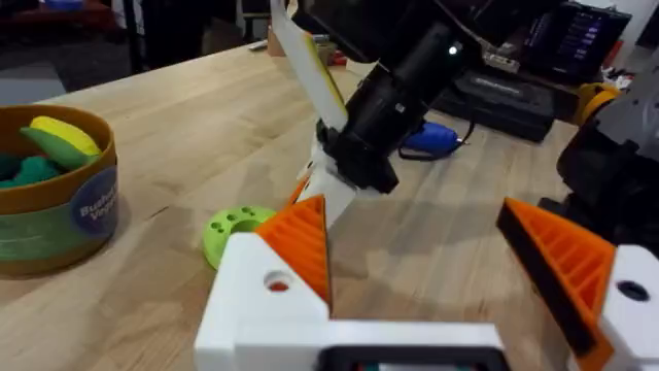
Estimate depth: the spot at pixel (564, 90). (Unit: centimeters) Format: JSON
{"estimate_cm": 108}
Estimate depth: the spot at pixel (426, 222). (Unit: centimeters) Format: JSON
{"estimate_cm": 46}
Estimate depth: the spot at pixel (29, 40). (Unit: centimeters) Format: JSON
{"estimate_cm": 265}
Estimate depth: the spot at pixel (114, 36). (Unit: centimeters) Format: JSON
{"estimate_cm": 300}
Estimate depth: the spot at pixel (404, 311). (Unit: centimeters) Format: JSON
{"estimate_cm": 35}
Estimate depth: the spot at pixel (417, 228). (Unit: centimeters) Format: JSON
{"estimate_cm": 45}
